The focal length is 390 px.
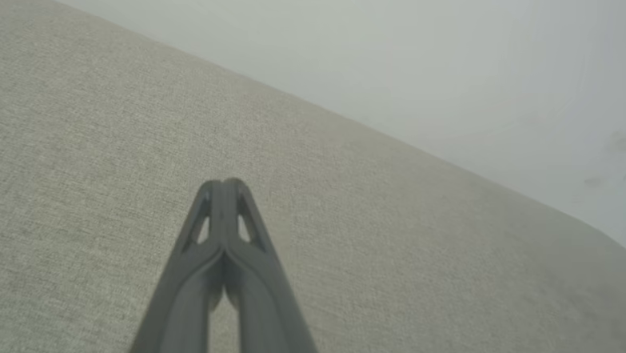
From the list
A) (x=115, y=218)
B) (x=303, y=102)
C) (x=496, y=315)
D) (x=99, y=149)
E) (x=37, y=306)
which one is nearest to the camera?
(x=37, y=306)

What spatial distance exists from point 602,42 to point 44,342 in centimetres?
82.8

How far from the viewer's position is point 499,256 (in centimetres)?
40.3

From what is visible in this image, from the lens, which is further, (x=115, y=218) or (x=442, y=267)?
(x=442, y=267)

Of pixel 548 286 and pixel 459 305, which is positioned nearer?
pixel 459 305

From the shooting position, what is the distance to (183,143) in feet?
0.959

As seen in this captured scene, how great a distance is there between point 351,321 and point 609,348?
0.272 meters

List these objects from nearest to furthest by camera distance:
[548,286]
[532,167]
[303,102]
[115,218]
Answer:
1. [115,218]
2. [548,286]
3. [303,102]
4. [532,167]

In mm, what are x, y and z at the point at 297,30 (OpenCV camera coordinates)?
(-26, -229, 611)

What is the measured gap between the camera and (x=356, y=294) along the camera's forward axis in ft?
0.888

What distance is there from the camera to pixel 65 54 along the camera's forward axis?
31.0cm

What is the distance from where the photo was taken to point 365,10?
607mm

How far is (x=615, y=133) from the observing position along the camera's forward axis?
31.15 inches

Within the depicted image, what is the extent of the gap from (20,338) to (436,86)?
67.7 cm

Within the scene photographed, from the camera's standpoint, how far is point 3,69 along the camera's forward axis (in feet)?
0.836

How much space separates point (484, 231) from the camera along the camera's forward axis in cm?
43.1

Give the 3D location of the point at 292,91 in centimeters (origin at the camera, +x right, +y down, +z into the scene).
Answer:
(-3.7, -14.6, 67.0)

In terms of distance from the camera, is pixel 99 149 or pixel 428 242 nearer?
pixel 99 149

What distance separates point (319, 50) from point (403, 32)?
0.427 ft

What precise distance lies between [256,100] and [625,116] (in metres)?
0.698

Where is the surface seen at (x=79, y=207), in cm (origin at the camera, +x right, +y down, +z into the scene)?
(-13.3, 1.8, 20.4)

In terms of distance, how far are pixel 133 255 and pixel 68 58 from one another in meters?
0.217

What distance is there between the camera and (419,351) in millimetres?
264
